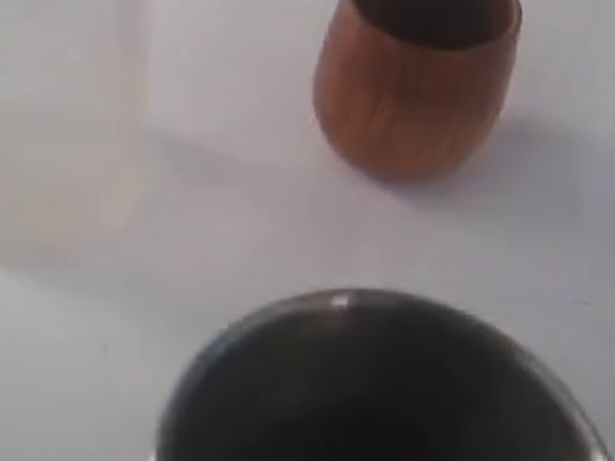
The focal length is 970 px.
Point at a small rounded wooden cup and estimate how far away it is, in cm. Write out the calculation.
Location: (412, 76)
Opposite edges: (327, 38), (505, 93)
Size in the image = √((505 - 327)² + (93 - 38)²) = 186 px
True size ≈ 7.3 cm
Distance from the camera = focal length × true size / size in the image = 970 × 7.3 / 186 = 38.1 cm
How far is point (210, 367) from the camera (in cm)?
21.0
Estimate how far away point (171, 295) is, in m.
0.37
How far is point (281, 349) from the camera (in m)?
0.23
